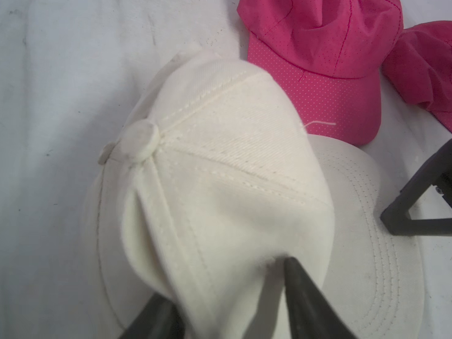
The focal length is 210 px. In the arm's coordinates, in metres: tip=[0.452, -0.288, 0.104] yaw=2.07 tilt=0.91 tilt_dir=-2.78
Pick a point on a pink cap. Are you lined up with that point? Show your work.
Pink cap: pixel (323, 21)
Spot straight below the gripper: (240, 268)
Error right in the picture ≈ 0.098 m
Error up in the picture ≈ 0.224 m
Picture right, in the arm's axes = (cos(yaw), sin(yaw)) = (cos(2.07), sin(2.07)) = (-0.479, 0.878)
Picture up, in the arm's axes = (-sin(yaw), cos(yaw)) = (-0.878, -0.479)
Move = error right × picture right + error up × picture up = 0.098 × (-0.479, 0.878) + 0.224 × (-0.878, -0.479) = (-0.244, -0.021) m
Target = tip + move = (0.452, -0.288) + (-0.244, -0.021) = (0.208, -0.309) m
Distance to move = √((-0.244)² + (-0.021)²) = 0.245 m
Lined up (within 0.02 m)? 0.245 ≥ 0.02, so no
